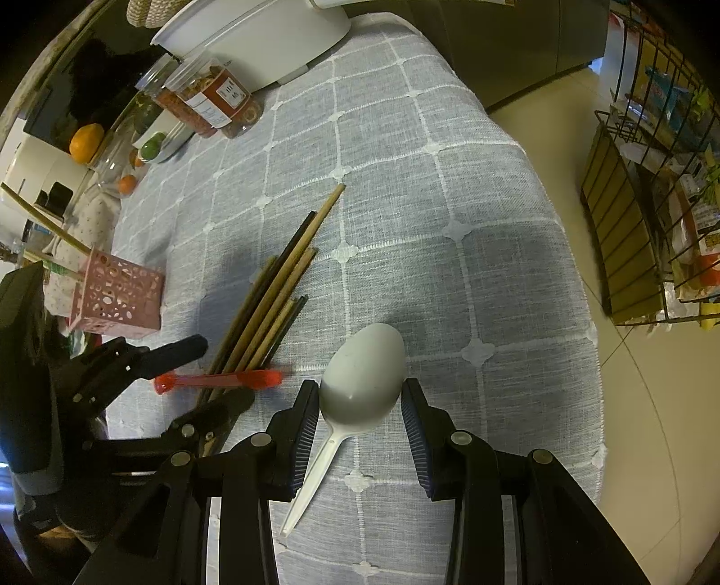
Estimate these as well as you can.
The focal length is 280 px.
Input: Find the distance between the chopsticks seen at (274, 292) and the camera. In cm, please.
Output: That's 18.4 centimeters.
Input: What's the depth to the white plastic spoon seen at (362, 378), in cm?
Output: Somewhere near 11.0 centimeters.
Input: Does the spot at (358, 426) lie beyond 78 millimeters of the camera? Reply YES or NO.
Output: YES
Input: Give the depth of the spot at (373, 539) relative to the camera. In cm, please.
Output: 13.0 centimeters from the camera.
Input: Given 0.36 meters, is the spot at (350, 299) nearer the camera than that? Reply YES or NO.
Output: YES
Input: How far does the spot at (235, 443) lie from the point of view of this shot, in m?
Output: Somewhere near 0.180 meters.
